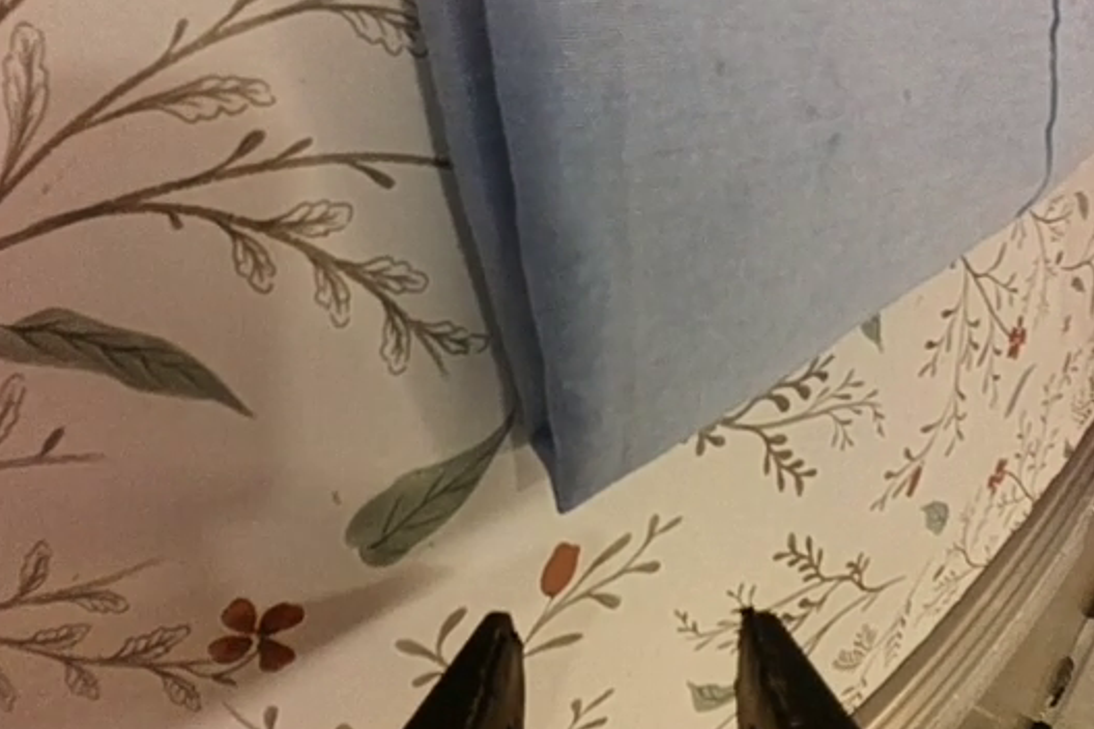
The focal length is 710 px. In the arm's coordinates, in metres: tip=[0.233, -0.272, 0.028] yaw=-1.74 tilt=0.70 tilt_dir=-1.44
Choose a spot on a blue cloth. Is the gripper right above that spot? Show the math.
Blue cloth: pixel (769, 48)
Going straight down, the gripper lands at: (529, 553)
Error right in the picture ≈ 0.024 m
Error up in the picture ≈ 0.081 m
Picture right, in the arm's axes = (cos(yaw), sin(yaw)) = (cos(-1.74), sin(-1.74)) = (-0.168, -0.986)
Picture up, in the arm's axes = (-sin(yaw), cos(yaw)) = (0.986, -0.168)
Move = error right · picture right + error up · picture up = 0.024 · (-0.168, -0.986) + 0.081 · (0.986, -0.168) = (0.076, -0.037) m
Target = tip + move = (0.233, -0.272) + (0.076, -0.037) = (0.309, -0.309) m
Distance to move = √(0.076² + (-0.037)²) = 0.085 m
Lined up (within 0.02 m)? 0.085 ≥ 0.02, so no
